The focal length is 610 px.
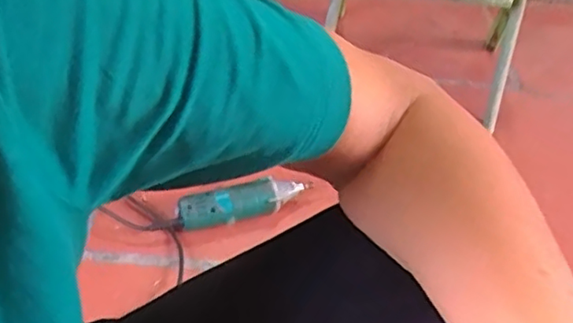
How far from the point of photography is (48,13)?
19.8 centimetres

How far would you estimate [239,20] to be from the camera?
0.245m

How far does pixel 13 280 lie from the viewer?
0.774 ft

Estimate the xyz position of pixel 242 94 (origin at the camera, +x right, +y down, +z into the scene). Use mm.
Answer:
(-18, -27, 246)

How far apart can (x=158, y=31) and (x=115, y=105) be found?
0.106ft

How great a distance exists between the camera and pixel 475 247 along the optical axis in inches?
9.71

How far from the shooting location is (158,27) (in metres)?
0.222

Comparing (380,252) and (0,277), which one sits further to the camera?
(380,252)

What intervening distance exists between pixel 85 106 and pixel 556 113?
47.69 inches

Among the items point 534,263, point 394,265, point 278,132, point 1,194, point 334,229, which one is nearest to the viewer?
point 1,194

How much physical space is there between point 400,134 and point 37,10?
16.7 centimetres

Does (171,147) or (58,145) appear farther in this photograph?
(171,147)

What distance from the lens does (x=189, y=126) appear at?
244mm

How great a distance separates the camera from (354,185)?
299 mm

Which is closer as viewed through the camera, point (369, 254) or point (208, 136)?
point (208, 136)

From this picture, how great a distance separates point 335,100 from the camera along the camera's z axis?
26.7cm

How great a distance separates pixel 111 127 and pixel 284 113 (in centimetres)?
7.1

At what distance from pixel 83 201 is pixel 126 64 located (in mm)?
70

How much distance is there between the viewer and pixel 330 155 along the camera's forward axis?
314 millimetres

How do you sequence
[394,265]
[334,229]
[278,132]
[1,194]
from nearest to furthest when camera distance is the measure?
[1,194], [278,132], [394,265], [334,229]

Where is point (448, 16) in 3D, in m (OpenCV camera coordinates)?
(0.366, -0.329, 1.370)

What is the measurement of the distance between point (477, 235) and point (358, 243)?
0.071 metres

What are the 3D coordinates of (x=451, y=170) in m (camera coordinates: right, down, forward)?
(0.073, 0.004, 0.269)
